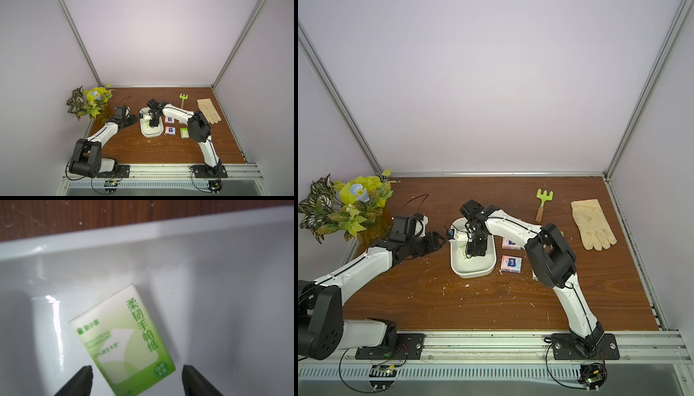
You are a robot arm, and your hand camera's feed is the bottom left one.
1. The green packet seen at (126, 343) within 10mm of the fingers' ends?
No
